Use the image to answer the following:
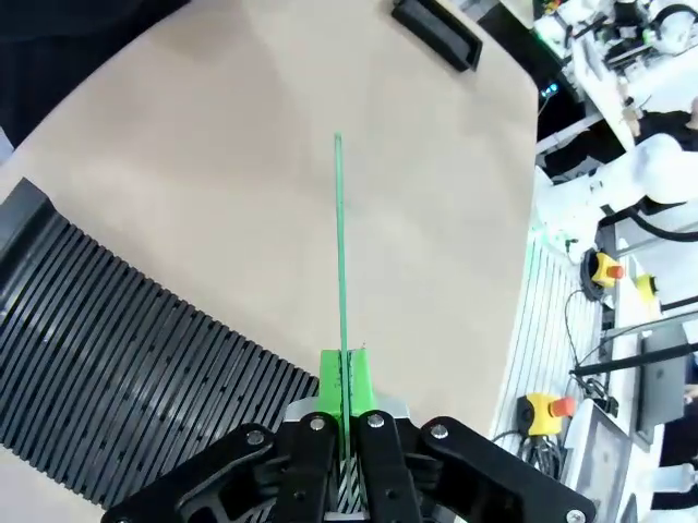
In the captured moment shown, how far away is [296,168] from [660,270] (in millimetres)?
2964

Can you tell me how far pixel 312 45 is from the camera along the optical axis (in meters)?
0.467

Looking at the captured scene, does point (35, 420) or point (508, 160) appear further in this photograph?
point (508, 160)

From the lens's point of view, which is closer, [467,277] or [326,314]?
[326,314]

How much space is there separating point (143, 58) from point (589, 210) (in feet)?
2.962

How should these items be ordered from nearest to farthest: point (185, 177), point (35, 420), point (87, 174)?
point (35, 420), point (87, 174), point (185, 177)

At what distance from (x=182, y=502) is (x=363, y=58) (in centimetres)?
56.4

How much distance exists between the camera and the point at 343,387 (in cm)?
12.4

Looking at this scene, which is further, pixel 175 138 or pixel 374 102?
pixel 374 102

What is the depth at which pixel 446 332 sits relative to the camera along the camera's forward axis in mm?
446

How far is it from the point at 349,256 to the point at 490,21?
244.2 cm

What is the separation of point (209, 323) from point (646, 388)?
3.769ft

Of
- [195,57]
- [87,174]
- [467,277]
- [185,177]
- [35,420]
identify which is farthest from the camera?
[467,277]

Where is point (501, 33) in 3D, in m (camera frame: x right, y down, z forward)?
(0.849, -1.304, 1.816)

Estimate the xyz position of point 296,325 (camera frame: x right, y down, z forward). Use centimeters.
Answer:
(-4.8, 5.3, 35.6)

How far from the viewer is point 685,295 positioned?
204.5cm

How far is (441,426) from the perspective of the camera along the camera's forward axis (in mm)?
103

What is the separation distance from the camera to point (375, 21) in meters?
0.557

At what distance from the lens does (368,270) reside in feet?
1.357

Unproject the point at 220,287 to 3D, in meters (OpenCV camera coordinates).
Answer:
(-0.110, 0.017, 0.329)

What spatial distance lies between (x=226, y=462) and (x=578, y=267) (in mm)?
1045

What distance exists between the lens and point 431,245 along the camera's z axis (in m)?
0.471

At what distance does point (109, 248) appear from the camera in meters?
0.286
